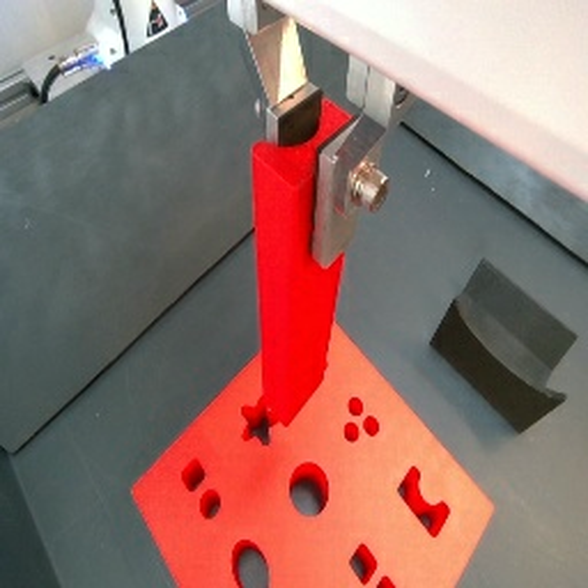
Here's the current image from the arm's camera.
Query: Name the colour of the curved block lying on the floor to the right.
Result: black
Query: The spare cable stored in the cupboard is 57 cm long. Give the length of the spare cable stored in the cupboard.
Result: 57 cm
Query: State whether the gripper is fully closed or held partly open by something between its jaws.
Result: partly open, holding an object
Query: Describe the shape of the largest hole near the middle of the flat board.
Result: round
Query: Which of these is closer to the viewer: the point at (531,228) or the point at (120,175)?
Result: point at (120,175)
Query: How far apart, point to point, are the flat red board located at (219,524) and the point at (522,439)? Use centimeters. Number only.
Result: 32.7
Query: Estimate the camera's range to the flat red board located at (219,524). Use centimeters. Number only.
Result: 30.6
